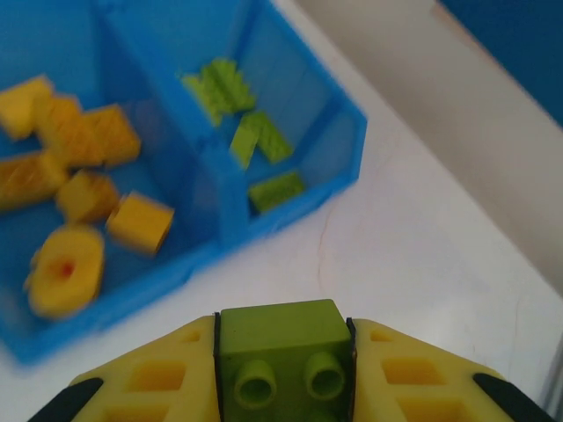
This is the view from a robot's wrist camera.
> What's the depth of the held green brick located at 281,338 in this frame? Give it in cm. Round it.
It's roughly 8 cm from the lens.
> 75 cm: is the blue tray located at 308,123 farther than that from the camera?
No.
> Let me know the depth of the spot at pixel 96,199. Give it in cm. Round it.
27 cm.
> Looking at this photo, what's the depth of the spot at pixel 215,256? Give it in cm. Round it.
Depth: 26 cm.
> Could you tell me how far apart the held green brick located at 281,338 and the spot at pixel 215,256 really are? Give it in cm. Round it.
Somewhere around 19 cm.
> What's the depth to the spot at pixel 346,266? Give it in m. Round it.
Estimated at 0.37 m.
